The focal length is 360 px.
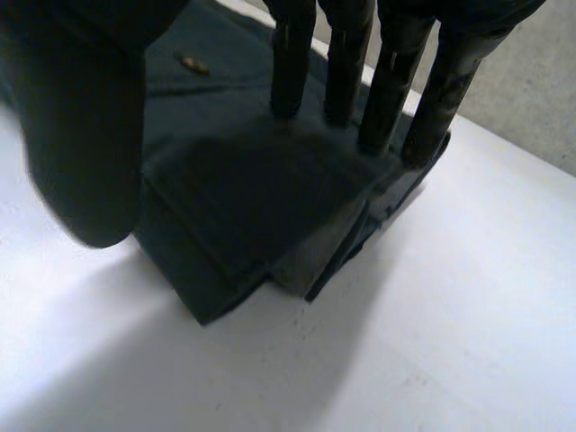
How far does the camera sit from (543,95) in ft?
1.71

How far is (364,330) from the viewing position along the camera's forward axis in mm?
151

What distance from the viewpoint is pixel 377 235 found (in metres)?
0.20

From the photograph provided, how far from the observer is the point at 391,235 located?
207 millimetres

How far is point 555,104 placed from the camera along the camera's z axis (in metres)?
0.52

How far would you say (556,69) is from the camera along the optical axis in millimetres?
503

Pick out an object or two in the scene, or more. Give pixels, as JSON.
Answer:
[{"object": "shorts", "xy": [244, 189]}]

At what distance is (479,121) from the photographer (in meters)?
0.58

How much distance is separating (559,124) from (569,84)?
2.24 inches

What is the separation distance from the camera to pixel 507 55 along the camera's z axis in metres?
0.53

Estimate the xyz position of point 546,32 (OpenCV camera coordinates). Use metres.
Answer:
(0.369, -0.254, 0.495)

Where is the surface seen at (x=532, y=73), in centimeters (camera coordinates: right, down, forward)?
(36.6, -20.7, 51.9)

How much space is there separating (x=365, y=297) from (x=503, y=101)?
53.6 centimetres

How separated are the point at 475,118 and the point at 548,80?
0.343 ft
